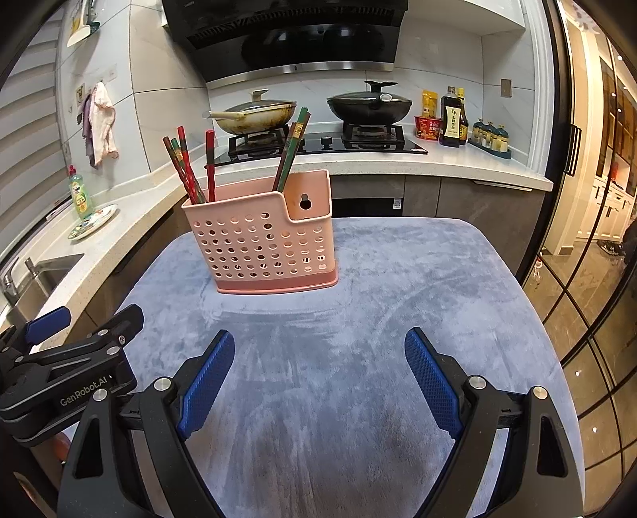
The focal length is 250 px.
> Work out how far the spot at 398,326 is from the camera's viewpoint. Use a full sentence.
Measured from the camera, the spot at 398,326 is 274 mm away.
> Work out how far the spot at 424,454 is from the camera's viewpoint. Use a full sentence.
Measured from the camera, the spot at 424,454 is 156 mm away.
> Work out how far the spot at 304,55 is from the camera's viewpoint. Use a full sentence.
Measured from the camera, the spot at 304,55 is 771 mm away.
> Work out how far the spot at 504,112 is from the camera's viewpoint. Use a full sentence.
Measured from the camera, the spot at 504,112 is 741 mm away.
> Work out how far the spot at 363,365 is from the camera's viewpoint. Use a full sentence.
Measured from the camera, the spot at 363,365 is 240 mm away.
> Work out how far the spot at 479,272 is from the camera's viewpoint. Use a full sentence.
Measured from the camera, the spot at 479,272 is 328 mm away.
